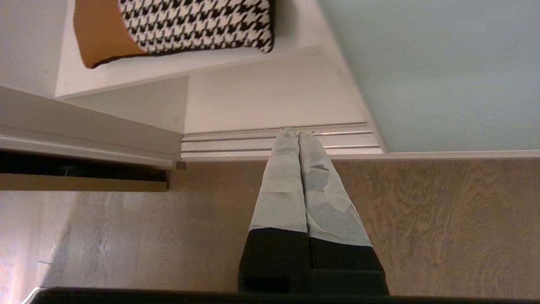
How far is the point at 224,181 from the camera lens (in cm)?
105.1

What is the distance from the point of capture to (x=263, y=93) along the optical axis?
3.072 feet

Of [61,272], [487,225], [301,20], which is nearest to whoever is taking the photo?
[301,20]

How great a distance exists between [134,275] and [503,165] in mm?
1403

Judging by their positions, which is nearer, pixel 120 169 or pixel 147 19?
pixel 147 19

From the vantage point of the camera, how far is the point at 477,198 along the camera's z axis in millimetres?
732

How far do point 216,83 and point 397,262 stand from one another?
84.9cm

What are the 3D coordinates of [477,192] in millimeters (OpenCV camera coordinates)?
(566, 110, 734)

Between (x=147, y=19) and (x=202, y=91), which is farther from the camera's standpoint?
(x=202, y=91)

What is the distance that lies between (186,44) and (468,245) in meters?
0.84

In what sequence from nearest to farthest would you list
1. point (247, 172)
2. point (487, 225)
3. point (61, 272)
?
1. point (487, 225)
2. point (247, 172)
3. point (61, 272)

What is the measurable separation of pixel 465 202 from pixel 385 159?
236 mm

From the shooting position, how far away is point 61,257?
140.2cm

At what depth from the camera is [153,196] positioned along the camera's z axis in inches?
47.40

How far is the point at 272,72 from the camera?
0.93m

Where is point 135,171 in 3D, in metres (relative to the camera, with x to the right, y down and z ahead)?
(-0.554, 0.077, 1.100)

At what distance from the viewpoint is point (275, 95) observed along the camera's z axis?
3.001 ft

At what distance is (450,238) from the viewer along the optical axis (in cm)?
74.1

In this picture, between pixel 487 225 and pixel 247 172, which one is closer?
pixel 487 225

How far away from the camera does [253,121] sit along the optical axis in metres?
0.94

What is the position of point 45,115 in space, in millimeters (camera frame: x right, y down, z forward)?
(-548, -91, 652)

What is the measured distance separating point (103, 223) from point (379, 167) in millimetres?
1301

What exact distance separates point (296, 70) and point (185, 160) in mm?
544
